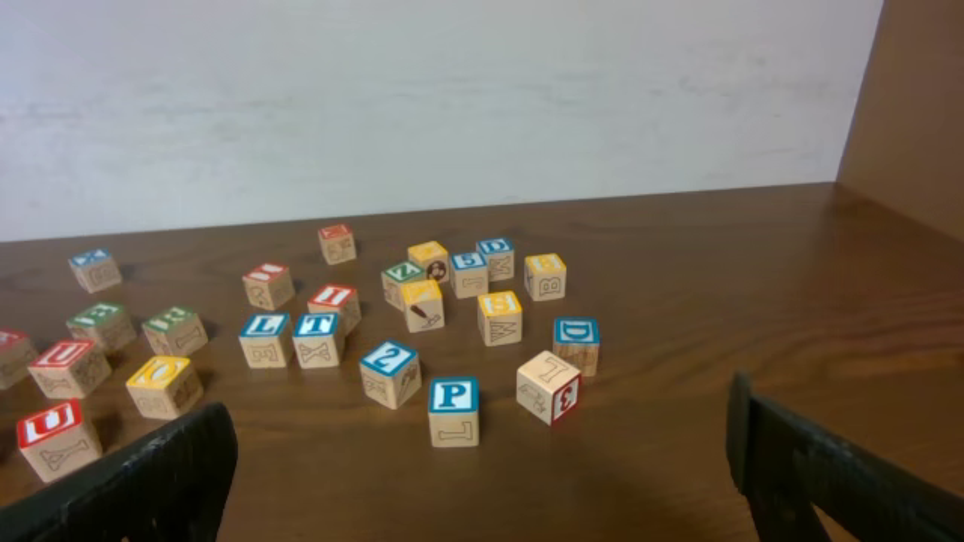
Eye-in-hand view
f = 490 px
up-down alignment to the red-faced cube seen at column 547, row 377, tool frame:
12.0 cm down
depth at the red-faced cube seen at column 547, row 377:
31.0 cm
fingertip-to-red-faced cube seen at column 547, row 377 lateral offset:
4.3 cm right
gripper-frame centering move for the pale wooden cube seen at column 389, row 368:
6.0 cm left, 12.3 cm down
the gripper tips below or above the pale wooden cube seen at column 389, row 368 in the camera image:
below
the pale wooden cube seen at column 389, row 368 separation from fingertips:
23.8 cm
